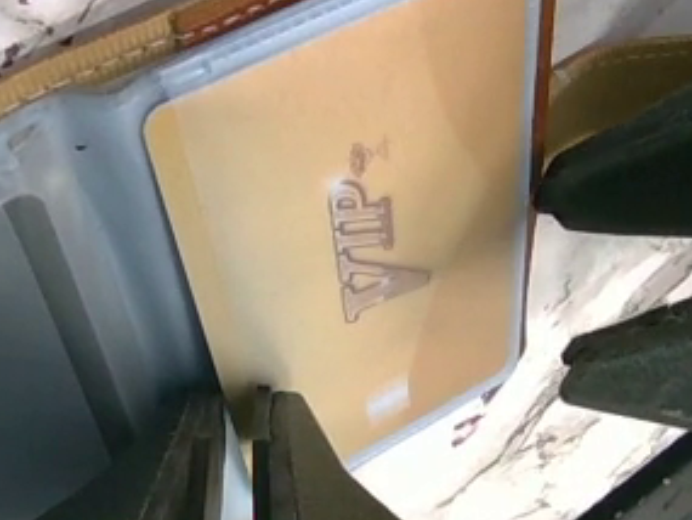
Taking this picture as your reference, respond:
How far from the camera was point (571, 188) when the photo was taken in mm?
157

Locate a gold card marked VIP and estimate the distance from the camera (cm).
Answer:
(358,219), 13.4 cm

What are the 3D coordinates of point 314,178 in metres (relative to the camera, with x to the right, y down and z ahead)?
(-0.004, -0.011, 0.125)

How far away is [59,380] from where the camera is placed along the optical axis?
11.4cm

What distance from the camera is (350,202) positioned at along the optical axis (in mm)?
131

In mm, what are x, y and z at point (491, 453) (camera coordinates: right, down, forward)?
(34, 46, 227)

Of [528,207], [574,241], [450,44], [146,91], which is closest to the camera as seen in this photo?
[146,91]

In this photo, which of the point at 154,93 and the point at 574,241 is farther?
the point at 574,241

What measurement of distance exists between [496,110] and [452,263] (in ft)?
0.088

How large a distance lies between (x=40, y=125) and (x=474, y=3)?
57 mm

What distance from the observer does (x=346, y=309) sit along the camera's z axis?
0.474 feet

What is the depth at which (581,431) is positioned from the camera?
0.253 metres

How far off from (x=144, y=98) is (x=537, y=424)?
6.19 inches

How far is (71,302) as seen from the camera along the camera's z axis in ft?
0.361

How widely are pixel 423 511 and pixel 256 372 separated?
97 millimetres

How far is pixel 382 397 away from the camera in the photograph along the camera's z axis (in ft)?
0.538

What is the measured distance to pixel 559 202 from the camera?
0.159m

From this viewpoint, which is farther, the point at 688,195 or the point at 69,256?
the point at 688,195
